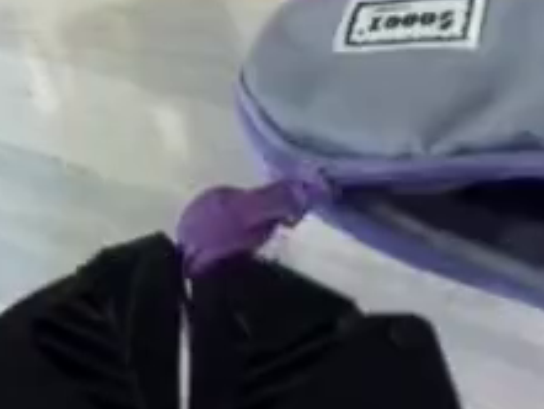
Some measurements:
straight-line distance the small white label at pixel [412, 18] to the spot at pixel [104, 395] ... 153 millimeters
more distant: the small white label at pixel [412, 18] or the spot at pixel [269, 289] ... the small white label at pixel [412, 18]
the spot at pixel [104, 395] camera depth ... 133 millimeters
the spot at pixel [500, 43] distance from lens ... 234 millimeters
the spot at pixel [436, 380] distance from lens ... 138 millimeters
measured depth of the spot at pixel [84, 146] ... 397 millimeters
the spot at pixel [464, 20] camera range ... 242 millimeters
